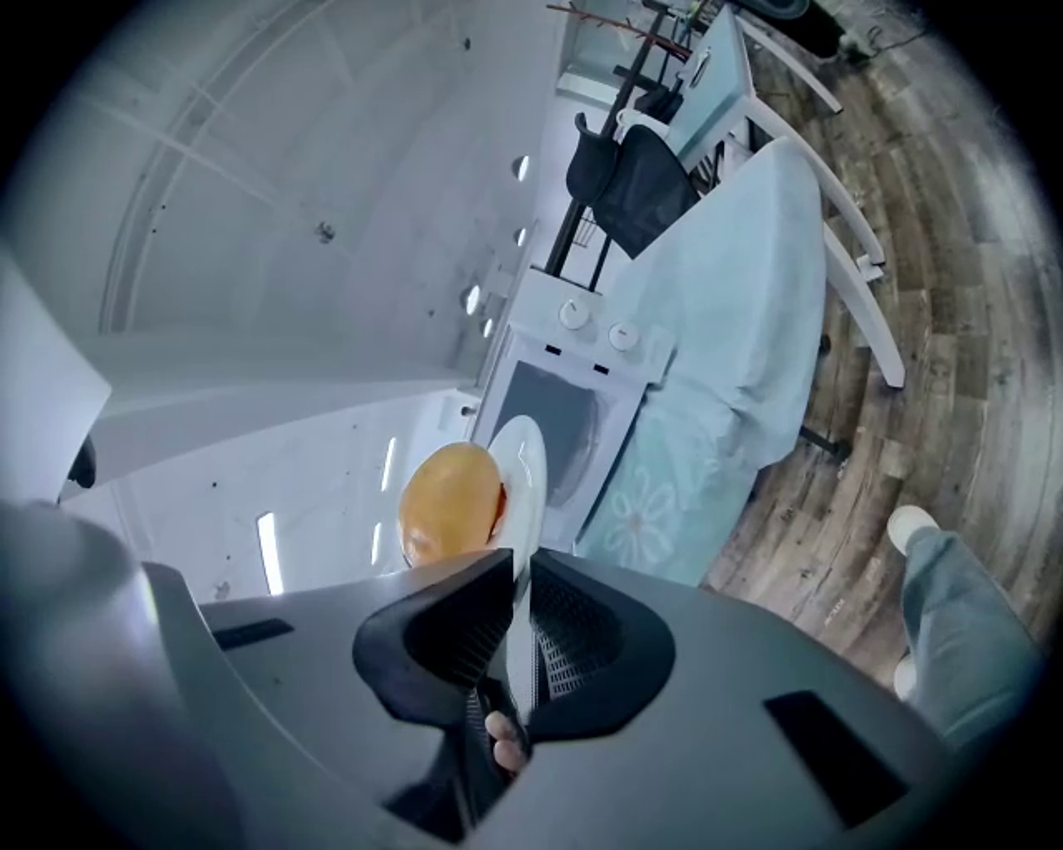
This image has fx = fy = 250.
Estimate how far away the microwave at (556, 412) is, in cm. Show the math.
True size ≈ 24.3 cm
Opposite edges: (490, 377), (621, 446)
Apparent size = √((621 - 490)² + (446 - 377)²) = 148 px
Depth = focal length · true size / apparent size = 250 · 24.3 / 148 = 41.0 cm
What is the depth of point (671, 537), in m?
0.252
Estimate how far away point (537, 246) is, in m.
4.904
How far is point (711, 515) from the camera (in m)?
0.245
